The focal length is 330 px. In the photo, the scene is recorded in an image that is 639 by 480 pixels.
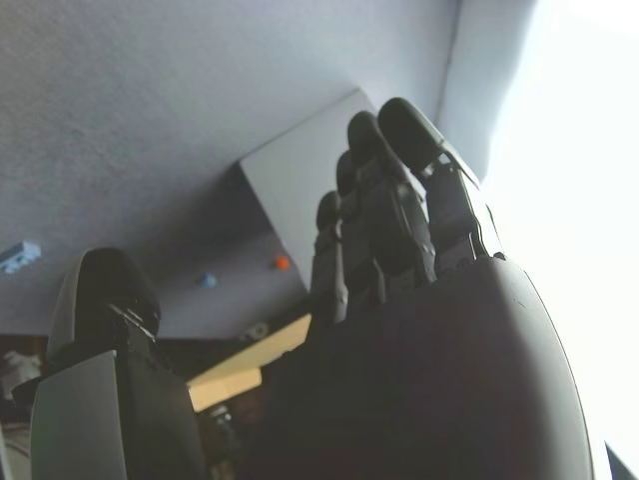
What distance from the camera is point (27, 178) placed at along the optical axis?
23.1 centimetres

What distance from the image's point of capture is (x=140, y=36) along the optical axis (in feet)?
0.630

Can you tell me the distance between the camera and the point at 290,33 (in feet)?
0.783

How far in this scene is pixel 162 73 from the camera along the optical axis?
21.7 cm

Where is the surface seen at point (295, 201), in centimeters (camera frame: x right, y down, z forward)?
(-4.3, -4.9, 30.2)

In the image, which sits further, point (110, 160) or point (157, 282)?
point (157, 282)

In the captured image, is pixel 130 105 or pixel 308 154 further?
pixel 308 154

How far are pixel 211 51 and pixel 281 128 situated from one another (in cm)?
10.1

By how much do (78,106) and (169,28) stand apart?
3.08 inches

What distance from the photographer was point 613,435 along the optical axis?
0.490 meters

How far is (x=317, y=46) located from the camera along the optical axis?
26.0 cm

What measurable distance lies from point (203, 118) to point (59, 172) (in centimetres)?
11.3

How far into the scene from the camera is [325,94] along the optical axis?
307 mm

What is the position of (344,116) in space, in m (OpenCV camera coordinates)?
(0.003, -0.133, 0.316)

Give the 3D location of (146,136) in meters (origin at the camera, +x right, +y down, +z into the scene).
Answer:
(-0.151, -0.092, 0.253)

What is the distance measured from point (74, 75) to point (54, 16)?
35mm

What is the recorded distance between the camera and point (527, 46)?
236 mm

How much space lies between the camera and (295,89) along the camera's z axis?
284 millimetres

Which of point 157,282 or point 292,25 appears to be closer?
point 292,25

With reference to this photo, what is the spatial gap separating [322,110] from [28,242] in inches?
11.41

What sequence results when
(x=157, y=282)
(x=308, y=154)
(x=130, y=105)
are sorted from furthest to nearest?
(x=157, y=282) → (x=308, y=154) → (x=130, y=105)

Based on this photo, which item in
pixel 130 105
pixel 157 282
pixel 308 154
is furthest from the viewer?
pixel 157 282

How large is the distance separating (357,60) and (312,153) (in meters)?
0.090
